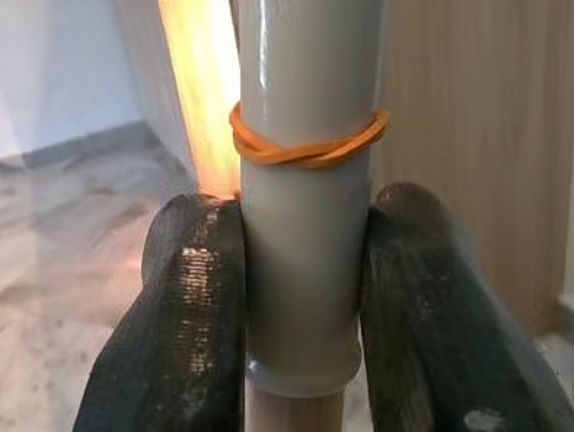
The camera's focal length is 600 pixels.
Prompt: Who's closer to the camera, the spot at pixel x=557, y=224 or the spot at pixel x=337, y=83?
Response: the spot at pixel x=337, y=83

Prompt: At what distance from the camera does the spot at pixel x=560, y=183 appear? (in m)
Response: about 1.087 m

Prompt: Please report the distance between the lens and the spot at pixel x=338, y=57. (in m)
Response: about 0.073 m

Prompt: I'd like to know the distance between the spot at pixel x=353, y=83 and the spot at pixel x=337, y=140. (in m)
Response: about 0.008 m

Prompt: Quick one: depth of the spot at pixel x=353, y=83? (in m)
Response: about 0.075 m

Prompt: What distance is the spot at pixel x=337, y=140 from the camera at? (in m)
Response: about 0.077 m

